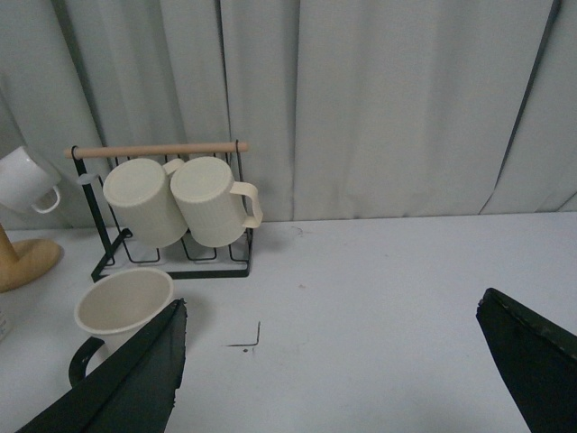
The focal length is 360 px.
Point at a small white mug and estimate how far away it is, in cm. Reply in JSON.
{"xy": [137, 189], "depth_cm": 41.3}
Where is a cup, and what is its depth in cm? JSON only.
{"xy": [207, 193], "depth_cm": 41.1}
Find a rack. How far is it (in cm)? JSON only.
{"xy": [237, 268], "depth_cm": 52.2}
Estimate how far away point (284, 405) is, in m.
0.345
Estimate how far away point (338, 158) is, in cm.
55.7
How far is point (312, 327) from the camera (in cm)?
42.9
